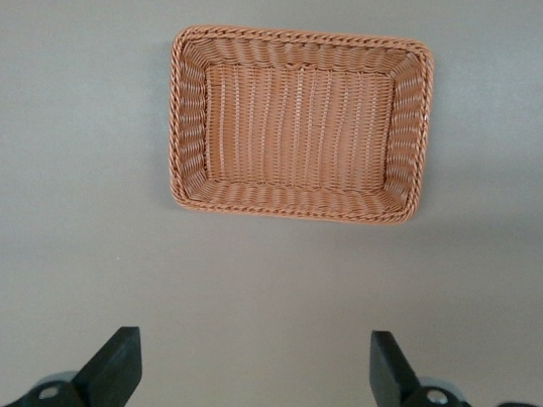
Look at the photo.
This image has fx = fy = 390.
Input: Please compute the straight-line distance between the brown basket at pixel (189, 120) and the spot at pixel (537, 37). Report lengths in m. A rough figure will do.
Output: about 0.51 meters
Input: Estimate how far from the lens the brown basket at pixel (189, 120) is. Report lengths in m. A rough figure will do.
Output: about 0.55 meters
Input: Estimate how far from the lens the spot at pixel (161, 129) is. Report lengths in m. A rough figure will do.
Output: about 0.59 meters
